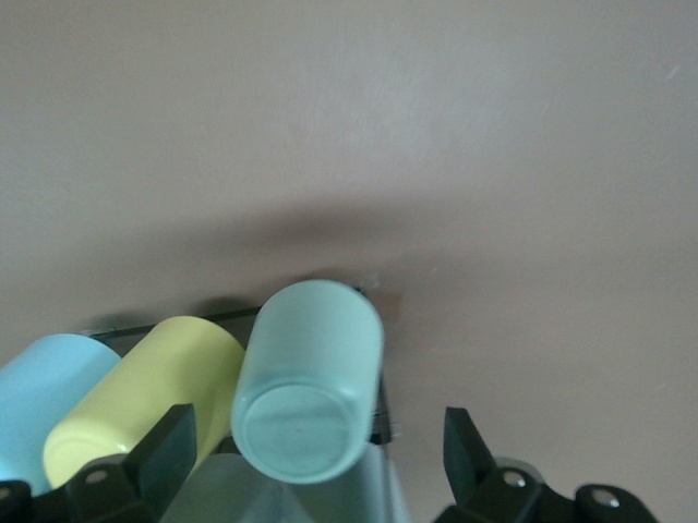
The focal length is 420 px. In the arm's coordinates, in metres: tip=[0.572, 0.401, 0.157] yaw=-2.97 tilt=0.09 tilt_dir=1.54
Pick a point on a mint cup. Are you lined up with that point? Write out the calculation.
Mint cup: at (312, 380)
Going straight down, the gripper lands at: (324, 412)
Error right in the picture ≈ -0.005 m
Error up in the picture ≈ 0.013 m
Picture right, in the arm's axes = (cos(yaw), sin(yaw)) = (cos(-2.97), sin(-2.97)) = (-0.985, -0.171)
Picture up, in the arm's axes = (-sin(yaw), cos(yaw)) = (0.171, -0.985)
Move = error right · picture right + error up · picture up = -0.005 · (-0.985, -0.171) + 0.013 · (0.171, -0.985) = (0.007, -0.012) m
Goal = tip + move = (0.572, 0.401) + (0.007, -0.012) = (0.579, 0.389) m
Length of the move = √(0.007² + (-0.012)²) = 0.014 m
Lined up (within 0.02 m)? 0.014 < 0.02, so yes
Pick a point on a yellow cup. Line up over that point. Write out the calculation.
Yellow cup: at (153, 388)
Going straight down, the gripper lands at: (324, 412)
Error right in the picture ≈ -0.084 m
Error up in the picture ≈ -0.006 m (as if seen from straight overhead; perspective puts the point's pixel above the landing spot)
Picture right, in the arm's axes = (cos(yaw), sin(yaw)) = (cos(-2.97), sin(-2.97)) = (-0.985, -0.171)
Picture up, in the arm's axes = (-sin(yaw), cos(yaw)) = (0.171, -0.985)
Move = error right · picture right + error up · picture up = -0.084 · (-0.985, -0.171) + (-0.006) · (0.171, -0.985) = (0.082, 0.020) m
Goal = tip + move = (0.572, 0.401) + (0.082, 0.020) = (0.654, 0.421) m
Length of the move = √(0.082² + 0.020²) = 0.084 m
Lined up already (within 0.02 m)? 0.084 ≥ 0.02, so no
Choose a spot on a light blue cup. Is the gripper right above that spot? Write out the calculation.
Light blue cup: at (49, 380)
Going straight down, the gripper lands at: (324, 412)
Error right in the picture ≈ -0.149 m
Error up in the picture ≈ -0.011 m (as if seen from straight overhead; perspective puts the point's pixel above the landing spot)
Picture right, in the arm's axes = (cos(yaw), sin(yaw)) = (cos(-2.97), sin(-2.97)) = (-0.985, -0.171)
Picture up, in the arm's axes = (-sin(yaw), cos(yaw)) = (0.171, -0.985)
Move = error right · picture right + error up · picture up = -0.149 · (-0.985, -0.171) + (-0.011) · (0.171, -0.985) = (0.145, 0.036) m
Goal = tip + move = (0.572, 0.401) + (0.145, 0.036) = (0.717, 0.437) m
Length of the move = √(0.145² + 0.036²) = 0.149 m
Lined up (within 0.02 m)? 0.149 ≥ 0.02, so no
